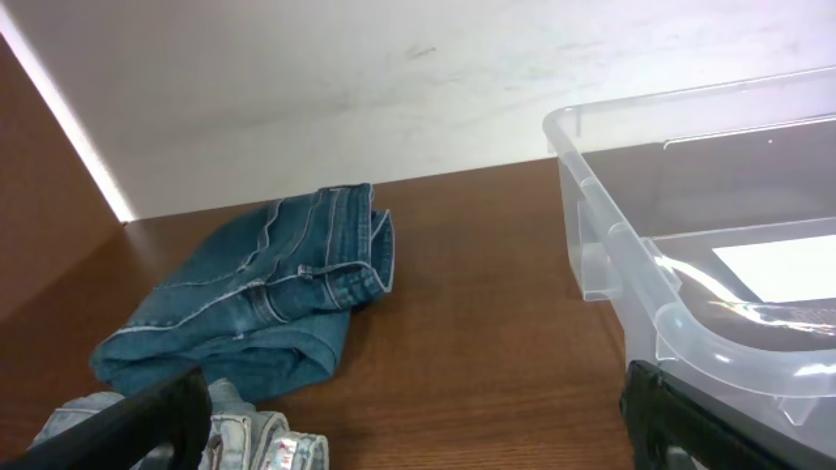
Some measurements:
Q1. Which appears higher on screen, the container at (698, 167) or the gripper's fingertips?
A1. The container at (698, 167)

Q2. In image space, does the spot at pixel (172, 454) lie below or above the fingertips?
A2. Below

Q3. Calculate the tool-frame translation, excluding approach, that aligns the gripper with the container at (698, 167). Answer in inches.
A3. Right: 9.2 inches, down: 1.3 inches

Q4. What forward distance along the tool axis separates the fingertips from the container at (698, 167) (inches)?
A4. 10.7 inches

